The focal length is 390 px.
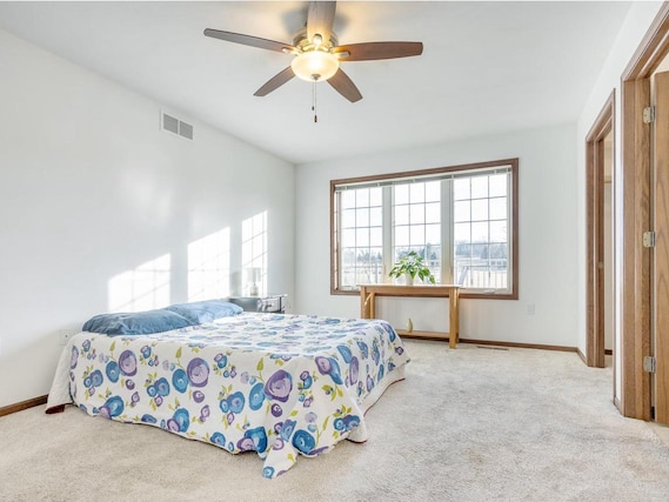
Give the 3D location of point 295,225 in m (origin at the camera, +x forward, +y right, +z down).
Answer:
(5.87, -0.57, -0.39)

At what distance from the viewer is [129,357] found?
2.51 metres

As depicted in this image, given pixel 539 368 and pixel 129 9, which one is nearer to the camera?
pixel 129 9

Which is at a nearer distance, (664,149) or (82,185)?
(664,149)

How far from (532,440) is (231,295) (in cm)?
337

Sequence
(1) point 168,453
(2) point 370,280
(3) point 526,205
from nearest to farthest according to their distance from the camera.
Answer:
(1) point 168,453 → (3) point 526,205 → (2) point 370,280

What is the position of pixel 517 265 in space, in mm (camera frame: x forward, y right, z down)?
(4480, 2129, 163)

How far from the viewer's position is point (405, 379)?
3270 millimetres

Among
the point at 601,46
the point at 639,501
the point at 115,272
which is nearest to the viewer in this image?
the point at 639,501

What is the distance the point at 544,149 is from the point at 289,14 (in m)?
3.34

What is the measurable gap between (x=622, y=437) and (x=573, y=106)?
304 centimetres

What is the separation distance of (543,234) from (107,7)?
4394 mm

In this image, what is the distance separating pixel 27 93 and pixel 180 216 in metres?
1.50

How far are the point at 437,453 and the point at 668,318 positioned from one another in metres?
1.56

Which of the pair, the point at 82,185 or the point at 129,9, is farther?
the point at 82,185

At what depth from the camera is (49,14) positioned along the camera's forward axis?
8.06 ft

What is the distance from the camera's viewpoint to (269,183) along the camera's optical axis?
17.5 ft

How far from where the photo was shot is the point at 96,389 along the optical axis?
2.60m

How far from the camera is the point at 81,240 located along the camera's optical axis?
304 cm

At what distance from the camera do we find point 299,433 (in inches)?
75.9

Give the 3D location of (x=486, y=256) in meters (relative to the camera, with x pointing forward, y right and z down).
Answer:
(4.72, 1.85, 0.07)

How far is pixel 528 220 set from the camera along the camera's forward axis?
4.44m

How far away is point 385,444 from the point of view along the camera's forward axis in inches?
82.2
